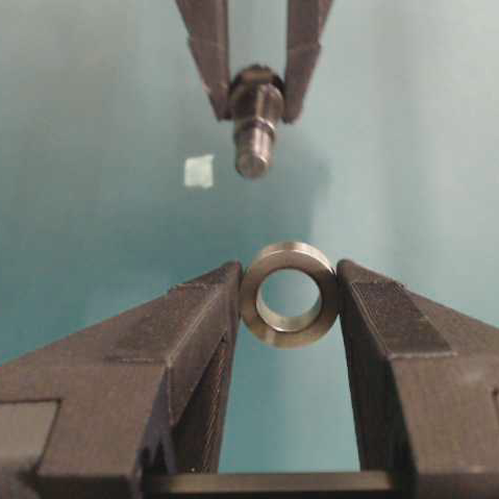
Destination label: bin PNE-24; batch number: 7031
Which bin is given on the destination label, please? PNE-24
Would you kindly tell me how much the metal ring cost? Sorry, the photo can't show that.
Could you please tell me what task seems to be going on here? It looks like two grippers are bringing a metal ring and a metal pin together, perhaps to assemble them.
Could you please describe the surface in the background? It is a plain, pale blue-green surface.
